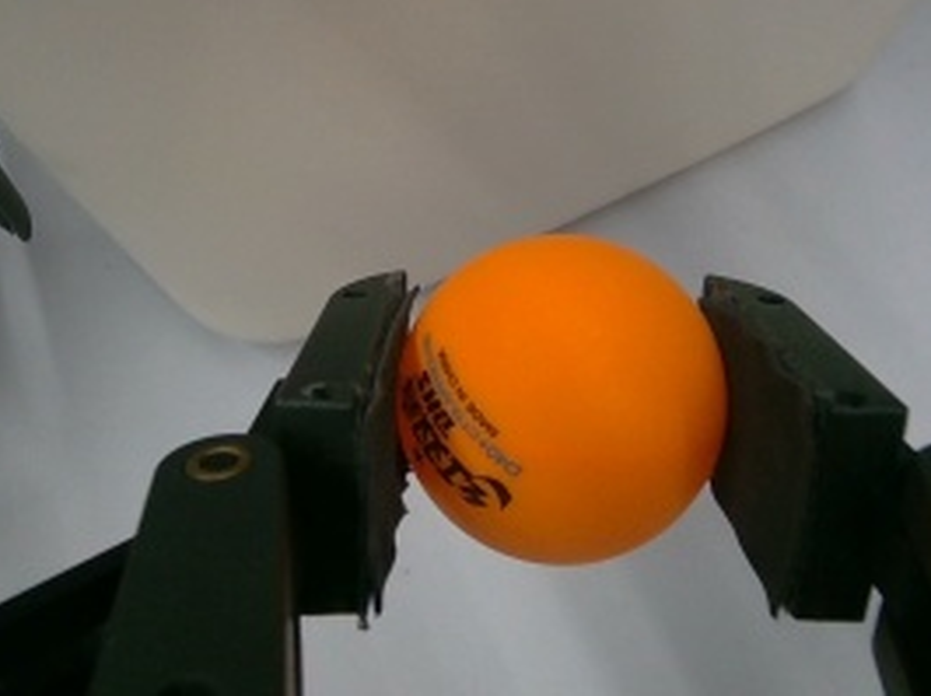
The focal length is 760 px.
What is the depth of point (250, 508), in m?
0.06
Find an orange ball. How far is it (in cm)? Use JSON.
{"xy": [558, 372], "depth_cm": 7.8}
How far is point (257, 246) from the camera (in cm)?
17.6
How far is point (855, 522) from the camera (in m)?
0.07
